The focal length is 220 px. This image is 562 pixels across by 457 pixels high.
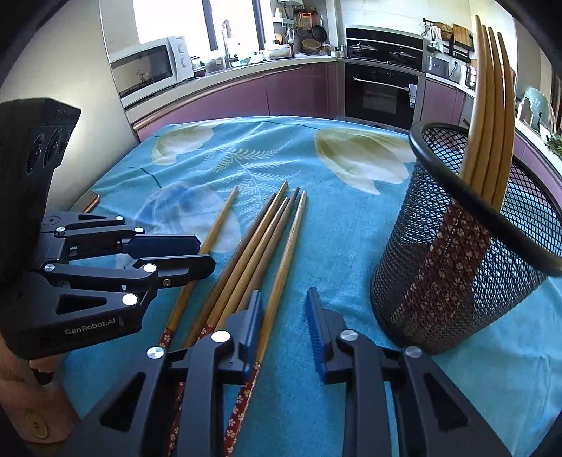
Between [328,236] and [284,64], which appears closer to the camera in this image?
[328,236]

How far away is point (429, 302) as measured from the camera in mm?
83

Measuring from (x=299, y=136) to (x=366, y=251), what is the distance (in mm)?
177

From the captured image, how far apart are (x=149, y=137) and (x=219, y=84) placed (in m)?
0.467

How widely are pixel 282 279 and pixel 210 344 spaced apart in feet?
0.229

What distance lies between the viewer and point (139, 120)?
0.440m

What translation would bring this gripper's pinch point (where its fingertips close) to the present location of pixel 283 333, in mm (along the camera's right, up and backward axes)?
(0, -14, 15)

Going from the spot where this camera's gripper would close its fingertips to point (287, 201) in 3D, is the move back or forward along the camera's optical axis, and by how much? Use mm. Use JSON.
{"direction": "forward", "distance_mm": 52}

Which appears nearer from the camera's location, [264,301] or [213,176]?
[264,301]

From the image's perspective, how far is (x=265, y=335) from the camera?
11.2 centimetres

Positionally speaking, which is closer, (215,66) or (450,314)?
(450,314)

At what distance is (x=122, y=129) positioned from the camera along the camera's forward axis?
1.127 feet

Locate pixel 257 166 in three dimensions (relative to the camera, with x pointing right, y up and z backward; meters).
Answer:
(-0.027, 0.083, -0.222)

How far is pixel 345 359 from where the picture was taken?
69 millimetres

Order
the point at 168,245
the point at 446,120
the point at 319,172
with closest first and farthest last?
1. the point at 168,245
2. the point at 319,172
3. the point at 446,120

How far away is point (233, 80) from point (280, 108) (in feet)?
1.469

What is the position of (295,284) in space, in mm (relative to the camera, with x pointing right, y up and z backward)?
(8, -26, -133)

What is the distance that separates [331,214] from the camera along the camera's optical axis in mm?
169

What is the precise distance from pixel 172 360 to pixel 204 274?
74 millimetres

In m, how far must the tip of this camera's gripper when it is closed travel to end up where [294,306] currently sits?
0.008

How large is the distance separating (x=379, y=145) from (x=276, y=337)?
0.233m

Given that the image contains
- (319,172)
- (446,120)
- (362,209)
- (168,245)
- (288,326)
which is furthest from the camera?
(446,120)

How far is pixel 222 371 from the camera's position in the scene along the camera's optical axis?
0.061 meters

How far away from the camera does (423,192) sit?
0.269 ft

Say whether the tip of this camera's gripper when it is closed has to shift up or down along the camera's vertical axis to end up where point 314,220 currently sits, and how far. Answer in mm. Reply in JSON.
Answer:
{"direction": "up", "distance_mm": 55}

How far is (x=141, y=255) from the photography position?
0.416ft

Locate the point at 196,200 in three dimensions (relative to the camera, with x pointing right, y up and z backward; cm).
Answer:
(-8.5, 4.3, -19.9)
